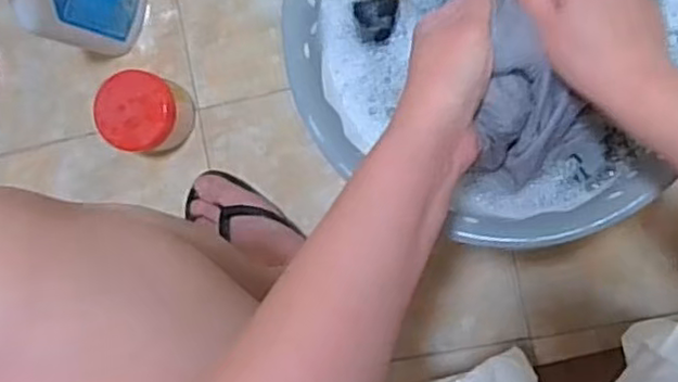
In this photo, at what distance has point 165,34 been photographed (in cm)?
70.7

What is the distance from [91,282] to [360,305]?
12.1cm

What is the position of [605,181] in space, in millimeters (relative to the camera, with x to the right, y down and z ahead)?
(175, -6, 458)

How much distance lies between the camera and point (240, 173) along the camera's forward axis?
69.9 cm

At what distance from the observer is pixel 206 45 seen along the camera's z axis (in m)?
0.71

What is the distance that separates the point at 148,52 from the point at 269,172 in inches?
6.38

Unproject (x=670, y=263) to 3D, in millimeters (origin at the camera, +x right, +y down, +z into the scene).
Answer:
(300, 65, 630)

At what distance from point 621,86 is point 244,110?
0.42m

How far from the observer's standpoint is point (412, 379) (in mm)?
648

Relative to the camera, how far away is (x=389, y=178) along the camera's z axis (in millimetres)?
352

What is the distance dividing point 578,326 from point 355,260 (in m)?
0.39

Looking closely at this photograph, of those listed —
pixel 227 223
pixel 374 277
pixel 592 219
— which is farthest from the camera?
pixel 227 223

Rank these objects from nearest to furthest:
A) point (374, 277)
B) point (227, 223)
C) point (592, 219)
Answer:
1. point (374, 277)
2. point (592, 219)
3. point (227, 223)

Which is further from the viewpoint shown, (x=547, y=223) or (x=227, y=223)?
(x=227, y=223)

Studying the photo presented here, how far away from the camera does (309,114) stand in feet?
1.60

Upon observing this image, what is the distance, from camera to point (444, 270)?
656 mm

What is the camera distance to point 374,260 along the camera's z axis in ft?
1.11

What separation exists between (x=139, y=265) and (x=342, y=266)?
0.336 ft

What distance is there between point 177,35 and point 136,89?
0.08m

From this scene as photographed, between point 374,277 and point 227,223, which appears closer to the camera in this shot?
point 374,277

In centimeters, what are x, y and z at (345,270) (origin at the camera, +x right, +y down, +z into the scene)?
(0.4, 3.6, 33.1)

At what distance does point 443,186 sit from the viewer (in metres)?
0.37

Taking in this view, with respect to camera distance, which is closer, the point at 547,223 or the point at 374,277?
the point at 374,277
